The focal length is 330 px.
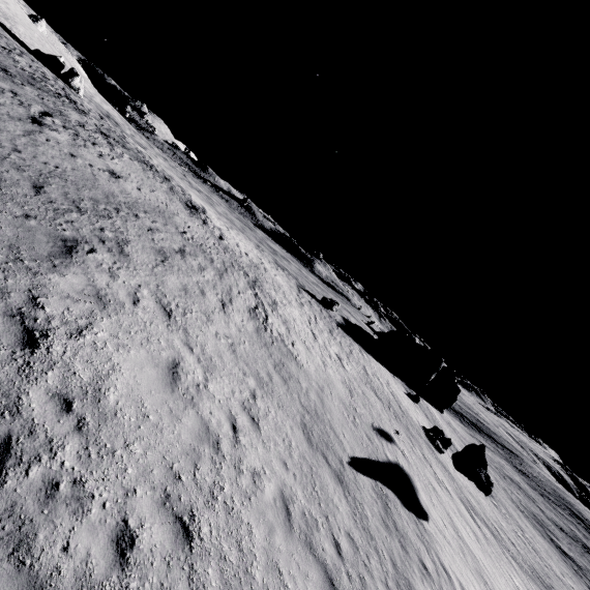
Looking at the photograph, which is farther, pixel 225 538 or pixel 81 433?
pixel 225 538

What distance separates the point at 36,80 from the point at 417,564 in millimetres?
29108

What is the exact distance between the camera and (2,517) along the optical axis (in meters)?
3.84

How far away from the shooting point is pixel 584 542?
52949 mm

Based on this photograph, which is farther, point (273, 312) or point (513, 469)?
point (513, 469)

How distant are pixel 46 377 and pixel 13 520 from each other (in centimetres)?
219

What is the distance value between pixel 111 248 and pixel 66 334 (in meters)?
4.25

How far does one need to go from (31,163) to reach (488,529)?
34673mm

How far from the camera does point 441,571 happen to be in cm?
1203

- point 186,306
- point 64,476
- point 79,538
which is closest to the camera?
point 79,538

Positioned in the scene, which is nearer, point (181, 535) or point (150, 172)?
point (181, 535)

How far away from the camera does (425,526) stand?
14179 millimetres

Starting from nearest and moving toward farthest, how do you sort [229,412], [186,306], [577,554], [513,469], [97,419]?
[97,419], [229,412], [186,306], [577,554], [513,469]

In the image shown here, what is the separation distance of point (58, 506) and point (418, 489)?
58.8ft

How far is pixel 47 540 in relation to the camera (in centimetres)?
397

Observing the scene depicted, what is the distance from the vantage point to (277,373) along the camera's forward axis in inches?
531

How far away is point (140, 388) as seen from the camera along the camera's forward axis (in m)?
6.87

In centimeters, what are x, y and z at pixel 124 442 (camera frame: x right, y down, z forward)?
(-297, 258, 572)

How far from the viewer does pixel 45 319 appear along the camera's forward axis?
6.25 metres

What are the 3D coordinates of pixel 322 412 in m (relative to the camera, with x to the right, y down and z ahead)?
(1.19, 5.14, 14.29)

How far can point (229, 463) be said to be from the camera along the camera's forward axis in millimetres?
7309

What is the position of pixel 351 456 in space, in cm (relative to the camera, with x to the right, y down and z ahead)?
(231, 666, 1341)

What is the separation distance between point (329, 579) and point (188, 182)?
66113mm
